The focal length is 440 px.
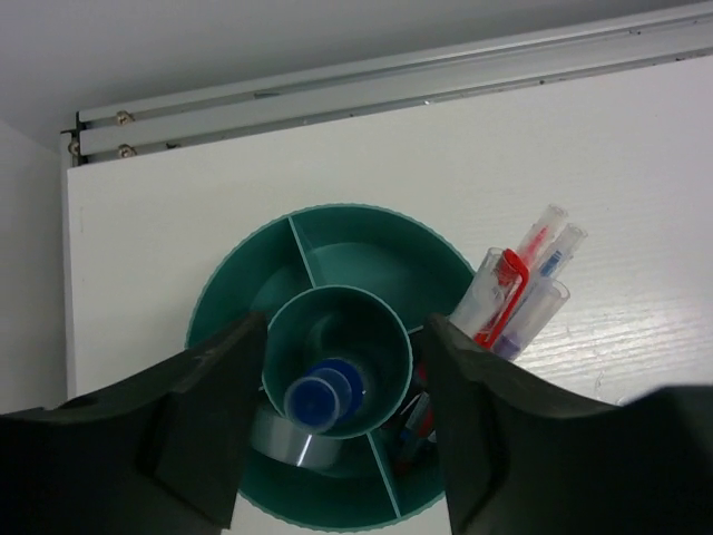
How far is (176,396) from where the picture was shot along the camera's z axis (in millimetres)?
78

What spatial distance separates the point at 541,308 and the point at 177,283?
0.806 ft

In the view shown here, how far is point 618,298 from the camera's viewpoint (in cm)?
28.9

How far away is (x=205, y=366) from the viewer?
0.096 meters

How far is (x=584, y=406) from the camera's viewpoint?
65 mm

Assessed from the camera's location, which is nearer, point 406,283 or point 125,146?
point 406,283

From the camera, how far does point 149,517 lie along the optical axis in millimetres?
72

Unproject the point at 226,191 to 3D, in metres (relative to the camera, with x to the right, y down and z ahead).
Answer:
(-0.097, -0.060, 0.318)

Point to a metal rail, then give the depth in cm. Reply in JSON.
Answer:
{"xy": [368, 84], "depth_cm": 34.5}

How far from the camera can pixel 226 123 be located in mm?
344

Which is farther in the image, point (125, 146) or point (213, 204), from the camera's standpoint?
point (125, 146)

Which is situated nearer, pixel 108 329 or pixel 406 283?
pixel 406 283

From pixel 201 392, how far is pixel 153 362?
0.240 metres

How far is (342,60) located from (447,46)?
90mm

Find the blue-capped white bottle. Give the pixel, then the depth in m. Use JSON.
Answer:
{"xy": [318, 396], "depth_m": 0.137}

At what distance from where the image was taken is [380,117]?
0.321 m

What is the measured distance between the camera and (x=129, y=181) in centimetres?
32.3

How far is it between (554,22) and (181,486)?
0.422 m

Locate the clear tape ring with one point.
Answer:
(284, 440)

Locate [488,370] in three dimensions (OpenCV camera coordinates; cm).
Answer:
(2.7, 2.1, 9.2)
